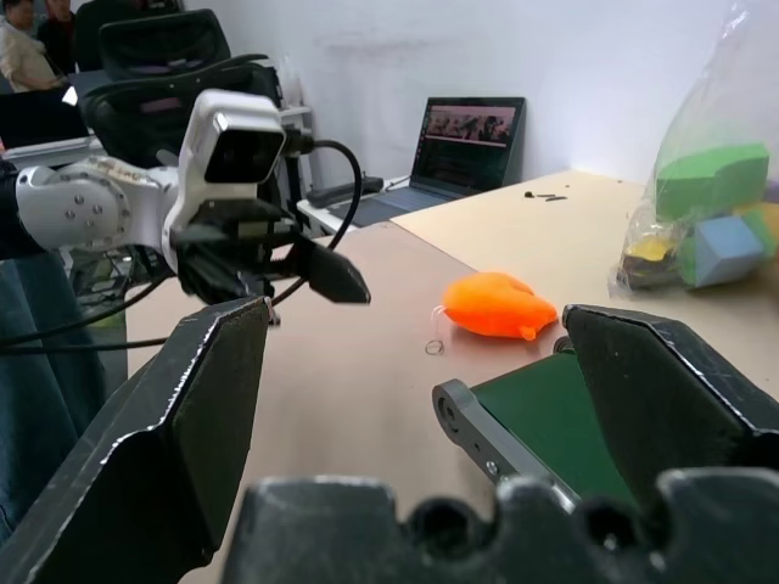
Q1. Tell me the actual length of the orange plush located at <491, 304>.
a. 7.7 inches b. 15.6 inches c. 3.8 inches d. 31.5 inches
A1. c

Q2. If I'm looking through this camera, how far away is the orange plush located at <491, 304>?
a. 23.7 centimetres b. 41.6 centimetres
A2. b

